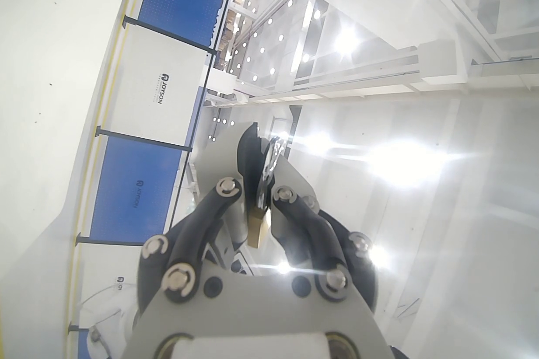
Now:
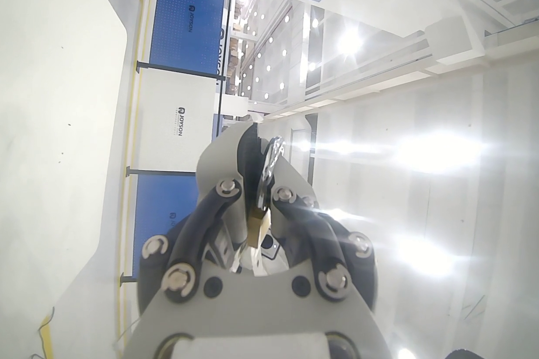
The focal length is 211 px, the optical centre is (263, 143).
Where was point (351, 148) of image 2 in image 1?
[326, 146]
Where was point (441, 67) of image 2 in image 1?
[425, 85]
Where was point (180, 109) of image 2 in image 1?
[164, 76]
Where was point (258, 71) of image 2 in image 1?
[251, 51]
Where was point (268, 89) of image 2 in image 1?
[258, 72]
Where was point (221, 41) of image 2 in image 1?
[219, 11]
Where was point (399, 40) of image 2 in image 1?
[392, 51]
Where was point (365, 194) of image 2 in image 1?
[331, 190]
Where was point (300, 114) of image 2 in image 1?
[285, 103]
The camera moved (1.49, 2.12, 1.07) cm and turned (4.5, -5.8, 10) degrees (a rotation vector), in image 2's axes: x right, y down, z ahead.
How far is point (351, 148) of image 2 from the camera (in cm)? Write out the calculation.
In image 1: (326, 146)
Lens distortion: small
Corrected for the turn = (326, 146) rotated by (-4.5, 5.8, -10) degrees = (351, 150)
Shift in y = 150 − 148 = 2 px, too small to triangulate
Depth by eye ≈ 504.0 cm
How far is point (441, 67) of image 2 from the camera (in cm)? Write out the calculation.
In image 1: (425, 85)
Lens distortion: too large to triangulate
Depth by eye ≈ 400.6 cm
